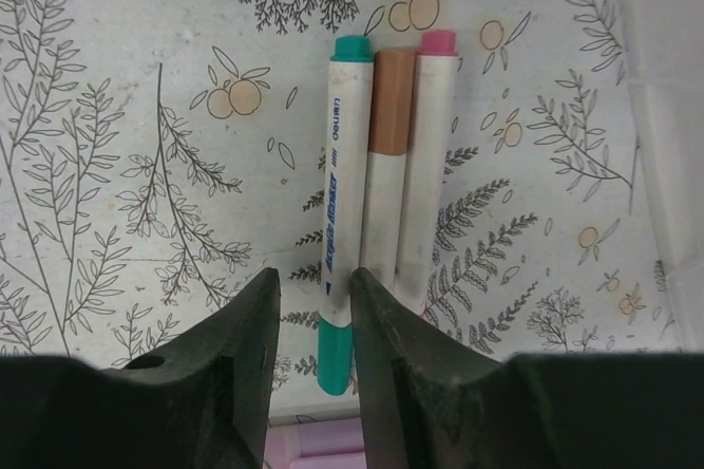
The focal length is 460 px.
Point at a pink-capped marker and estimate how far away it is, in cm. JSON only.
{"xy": [435, 64], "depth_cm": 13.3}
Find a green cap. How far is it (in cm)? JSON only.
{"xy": [350, 45], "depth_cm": 12.9}
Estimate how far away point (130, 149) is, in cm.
13.7
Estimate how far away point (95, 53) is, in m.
0.13
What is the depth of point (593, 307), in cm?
18.9
